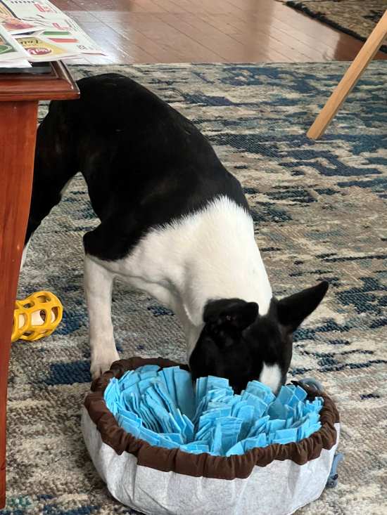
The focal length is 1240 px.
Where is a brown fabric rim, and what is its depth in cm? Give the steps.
Location: (205, 459)
Edge pixels: (89, 414), (329, 448)
Size in pixels = sqrt((329 - 89)^2 + (448 - 414)^2) = 242 px
Actual size ≈ 31.4 cm
Depth = focal length * actual size / size in pixels = 1240 * 31.4 / 242 = 160.9 cm
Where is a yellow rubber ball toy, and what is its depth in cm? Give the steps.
Location: (36, 316)
Edge pixels: (11, 339), (57, 298)
Size in pixels = sqrt((57 - 11)^2 + (339 - 298)^2) = 62 px
Actual size ≈ 9.6 cm
Depth = focal length * actual size / size in pixels = 1240 * 9.6 / 62 = 192.0 cm
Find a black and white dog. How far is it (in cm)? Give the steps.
Location: (167, 231)
Edge pixels: (71, 102), (279, 386)
Size in pixels = sqrt((279 - 71)^2 + (386 - 102)^2) = 352 px
Actual size ≈ 53.2 cm
Depth = focal length * actual size / size in pixels = 1240 * 53.2 / 352 = 187.4 cm
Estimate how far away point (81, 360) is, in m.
1.944
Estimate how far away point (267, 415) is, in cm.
168.4
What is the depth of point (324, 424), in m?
1.670
